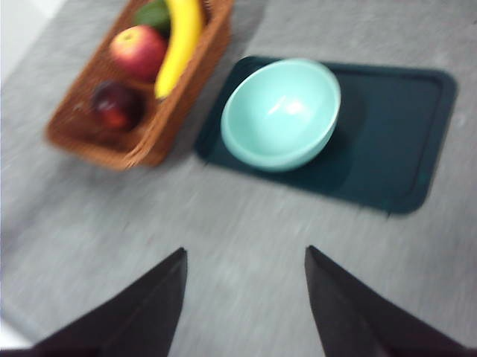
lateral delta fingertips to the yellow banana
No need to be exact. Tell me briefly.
8cm left, more or less.

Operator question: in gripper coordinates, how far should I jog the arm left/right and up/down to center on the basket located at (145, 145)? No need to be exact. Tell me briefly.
Move the gripper 11cm left and 3cm down.

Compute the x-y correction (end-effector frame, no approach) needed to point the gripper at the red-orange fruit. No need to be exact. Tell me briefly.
Just 14cm left and 7cm up.

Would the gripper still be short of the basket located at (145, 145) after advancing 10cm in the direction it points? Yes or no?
yes

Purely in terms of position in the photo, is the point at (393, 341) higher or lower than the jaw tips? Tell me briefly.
The point at (393, 341) is lower in the photo.

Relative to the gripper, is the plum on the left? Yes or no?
yes

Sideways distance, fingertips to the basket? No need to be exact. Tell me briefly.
11cm left, roughly.

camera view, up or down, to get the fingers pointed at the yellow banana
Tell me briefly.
I'd say up.

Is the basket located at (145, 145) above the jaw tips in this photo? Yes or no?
Yes.

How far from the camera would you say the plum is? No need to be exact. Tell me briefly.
I'd estimate 44cm.

